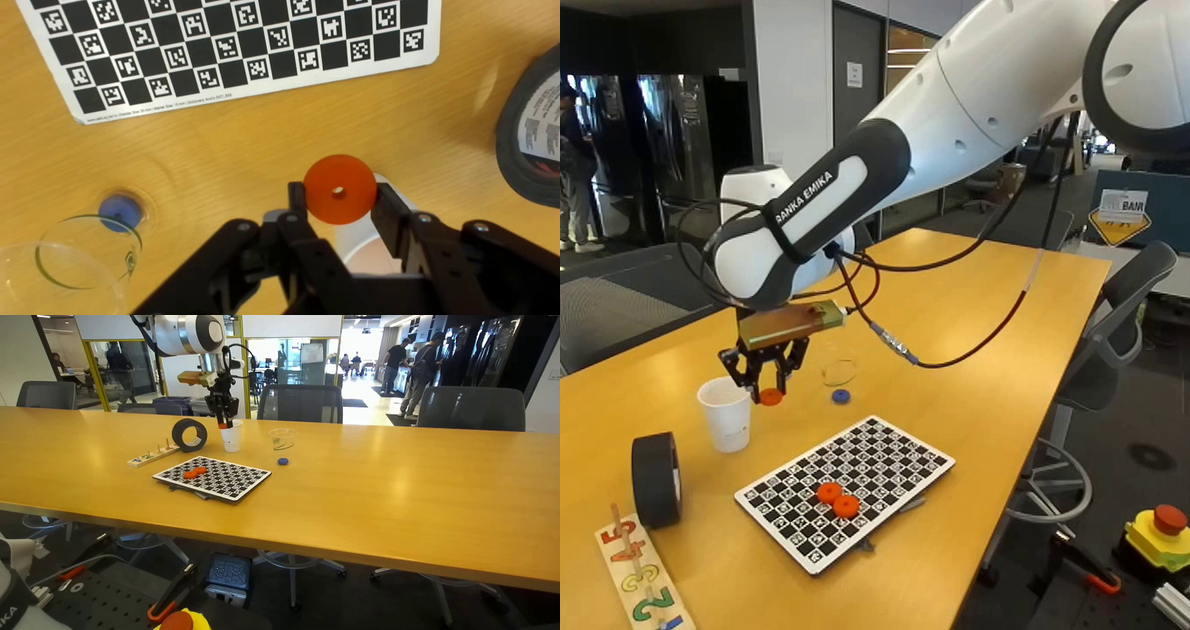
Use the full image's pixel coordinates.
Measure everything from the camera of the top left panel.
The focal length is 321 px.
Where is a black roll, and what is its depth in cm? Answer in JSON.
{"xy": [508, 144], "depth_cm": 25.4}
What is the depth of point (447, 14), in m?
0.242
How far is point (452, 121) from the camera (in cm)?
27.5
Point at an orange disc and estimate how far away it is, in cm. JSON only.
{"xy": [339, 173], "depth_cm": 15.5}
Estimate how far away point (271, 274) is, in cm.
12.1
